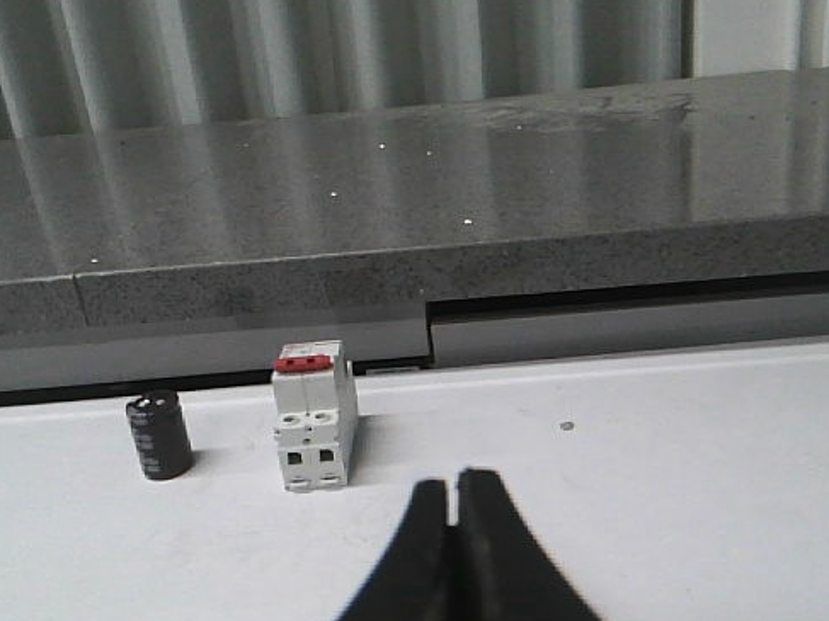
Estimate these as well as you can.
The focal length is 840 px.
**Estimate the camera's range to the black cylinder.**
About 0.49 m

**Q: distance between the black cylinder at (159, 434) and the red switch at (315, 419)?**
About 0.10 m

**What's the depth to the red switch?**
About 0.46 m

